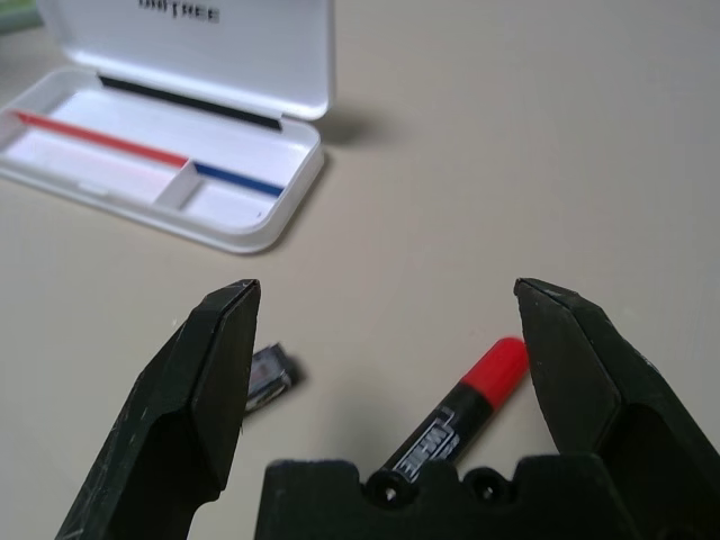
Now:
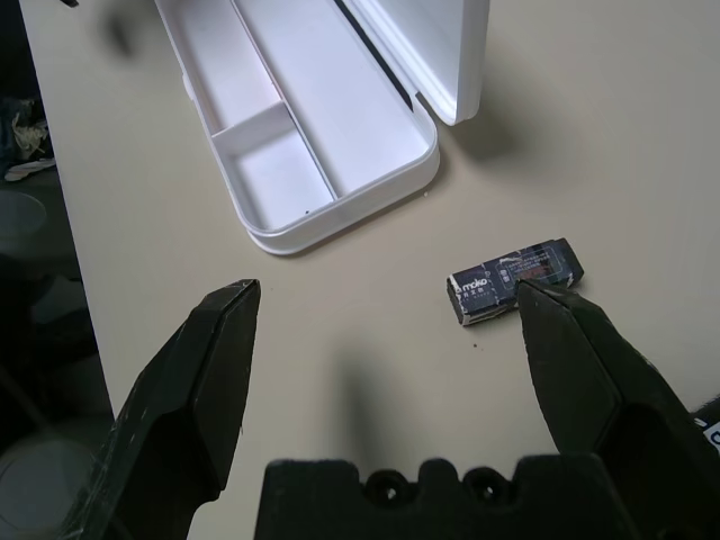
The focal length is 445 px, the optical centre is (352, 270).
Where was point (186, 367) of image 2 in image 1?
on the gripper
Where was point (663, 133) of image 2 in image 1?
[350, 247]
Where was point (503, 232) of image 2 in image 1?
hidden
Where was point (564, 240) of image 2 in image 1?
[276, 344]
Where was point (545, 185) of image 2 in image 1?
[267, 300]
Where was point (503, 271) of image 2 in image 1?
hidden
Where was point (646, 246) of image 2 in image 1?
[344, 337]
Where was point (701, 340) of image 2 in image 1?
[387, 403]
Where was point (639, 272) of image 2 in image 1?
[340, 359]
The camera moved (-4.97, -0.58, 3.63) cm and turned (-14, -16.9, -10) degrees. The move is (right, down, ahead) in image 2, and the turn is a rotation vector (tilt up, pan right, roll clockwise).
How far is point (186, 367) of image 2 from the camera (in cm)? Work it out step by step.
In image 1: it moves with the camera, so can't triangulate
Estimated depth ~ 8.2 cm
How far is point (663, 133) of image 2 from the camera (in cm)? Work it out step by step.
In image 1: (350, 247)
Lens distortion: small
Without the rotation = (350, 247) rotated by (14, 16.9, 10) degrees = (503, 143)
Parallax in x = 503 - 663 = -160 px
Pixels from centre = 503 - 352 = 151 px
Depth = (focal length * move right - pixels from centre * move ahead) / parallax = (445 * (-4.97) - 151 * 3.63) / (-160) = (-2211.65 - 548.13) / (-160) = -2759.78 / (-160) = 17.2 cm
